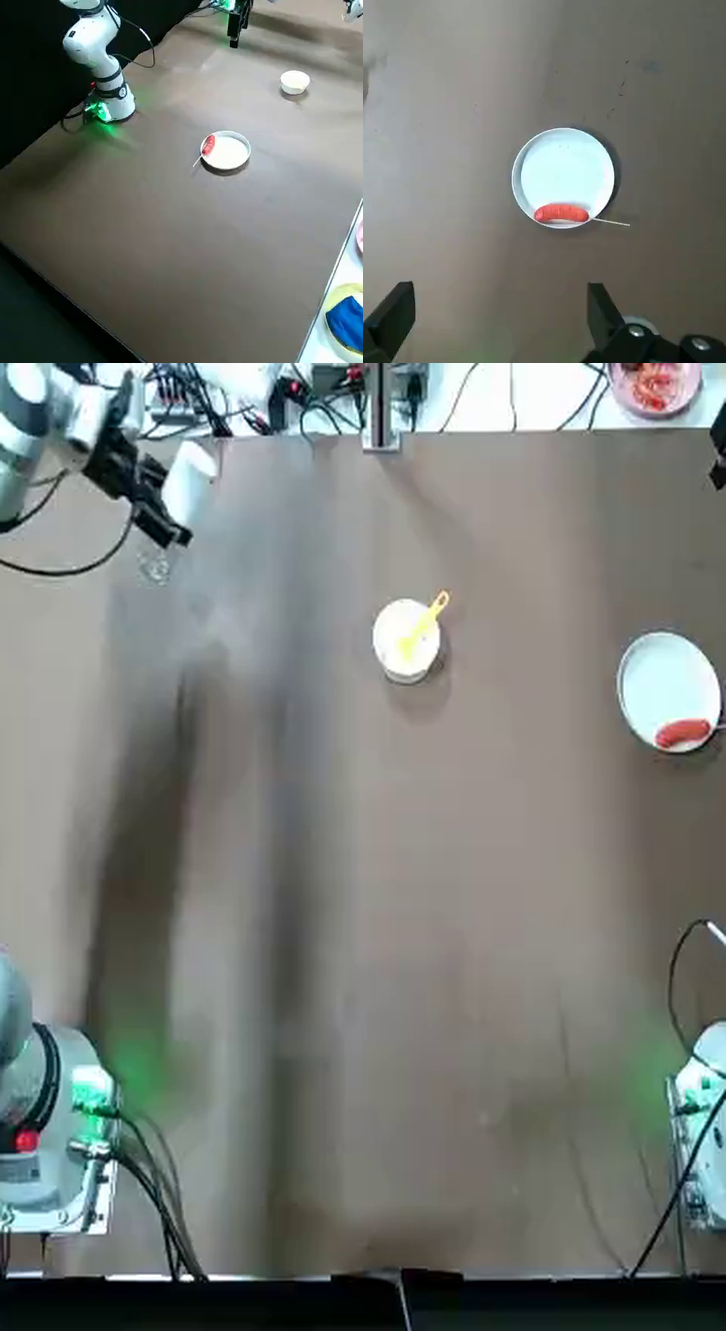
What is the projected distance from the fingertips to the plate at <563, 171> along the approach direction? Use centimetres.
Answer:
38.9 cm
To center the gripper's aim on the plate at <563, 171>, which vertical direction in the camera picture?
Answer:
up
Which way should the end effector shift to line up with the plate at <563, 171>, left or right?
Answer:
right
